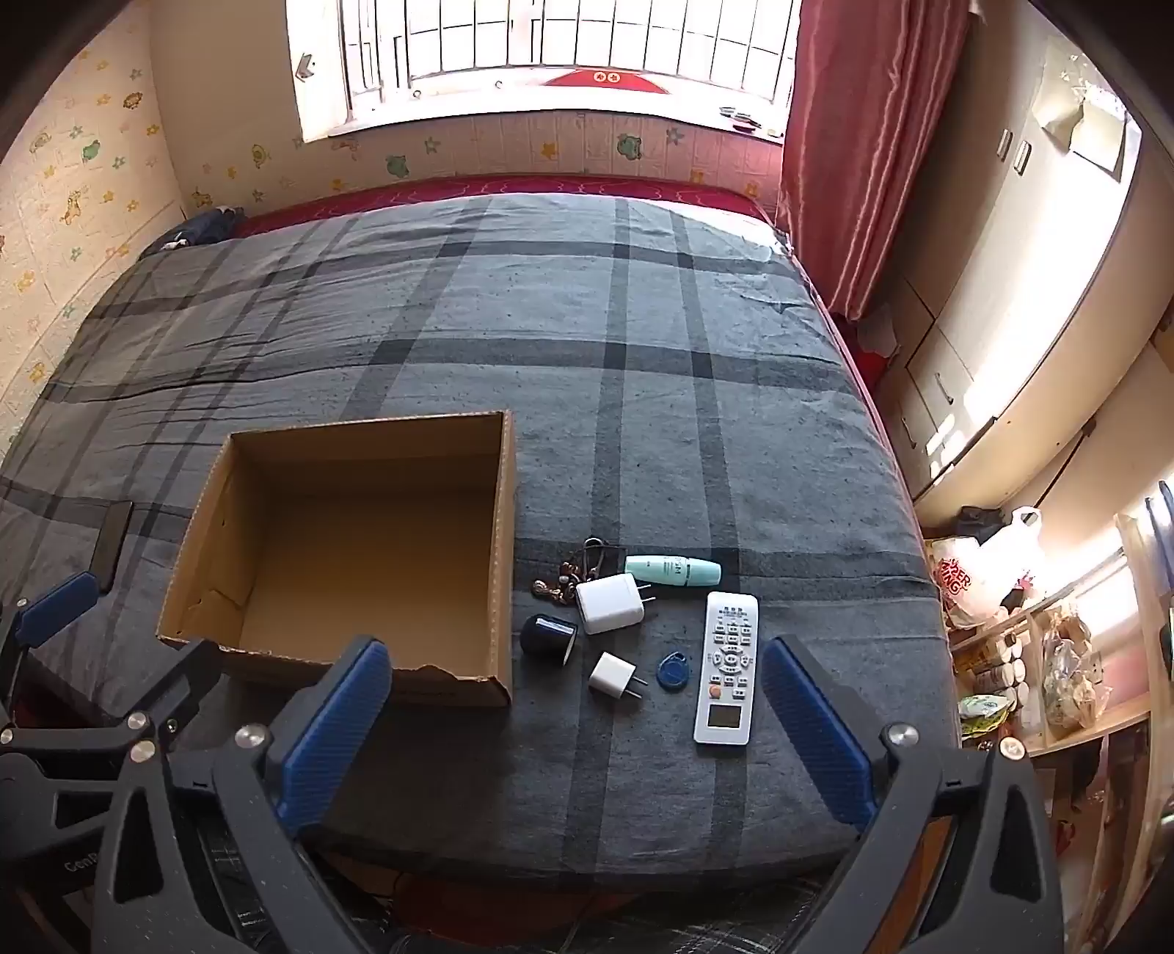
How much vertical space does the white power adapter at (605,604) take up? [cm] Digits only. 1.9
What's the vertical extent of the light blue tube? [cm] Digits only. 1.7
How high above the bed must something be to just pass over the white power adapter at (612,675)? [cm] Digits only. 1.8
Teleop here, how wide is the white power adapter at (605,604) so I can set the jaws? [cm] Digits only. 5.3
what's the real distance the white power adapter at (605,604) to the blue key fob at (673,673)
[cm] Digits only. 8.3
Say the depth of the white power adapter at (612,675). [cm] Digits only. 34.2
